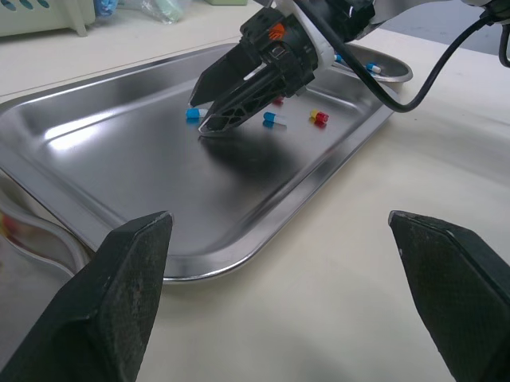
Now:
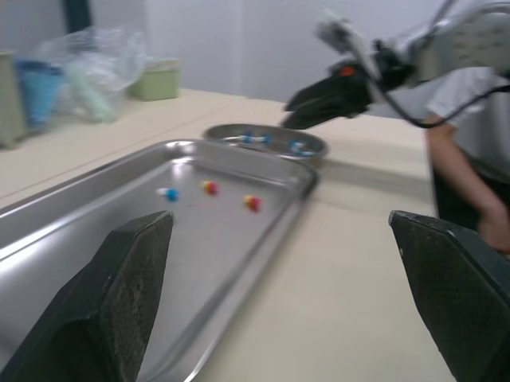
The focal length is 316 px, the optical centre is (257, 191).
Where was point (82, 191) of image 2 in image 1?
[148, 80]
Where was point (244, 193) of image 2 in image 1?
[312, 107]
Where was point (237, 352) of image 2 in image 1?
[291, 250]
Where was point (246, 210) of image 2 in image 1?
[311, 125]
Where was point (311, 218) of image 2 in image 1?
[381, 143]
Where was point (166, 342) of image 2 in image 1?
[223, 229]
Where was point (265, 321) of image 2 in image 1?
[323, 230]
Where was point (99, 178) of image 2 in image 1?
[165, 70]
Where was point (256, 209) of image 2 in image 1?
[322, 126]
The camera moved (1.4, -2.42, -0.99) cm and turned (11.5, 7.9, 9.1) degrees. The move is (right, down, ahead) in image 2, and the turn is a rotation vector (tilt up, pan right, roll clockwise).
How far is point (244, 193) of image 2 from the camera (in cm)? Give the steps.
In image 1: (312, 107)
Lens distortion: small
Corrected for the turn = (312, 107) rotated by (-11.5, -7.9, -9.1) degrees = (258, 169)
Disparity in y = 169 − 193 = -24 px
Pixels from centre = 169 − 191 = -22 px
Depth = (focal length × move down − pixels from centre × move ahead) / disparity = (316 × (-2.42) − (-22) × (-0.99)) / (-24) = (-764.72 − 21.78) / (-24) = -786.5 / (-24) = 32.8 cm
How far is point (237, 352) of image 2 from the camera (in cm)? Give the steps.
In image 1: (291, 250)
Lens distortion: small
Corrected for the turn = (291, 250) rotated by (-11.5, -7.9, -9.1) degrees = (263, 315)
Disparity in y = 315 − 352 = -37 px
Pixels from centre = 315 − 191 = 124 px
Depth = (focal length × move down − pixels from centre × move ahead) / disparity = (316 × (-2.42) − 124 × (-0.99)) / (-37) = (-764.72 − (-122.76)) / (-37) = -641.96 / (-37) = 17.4 cm
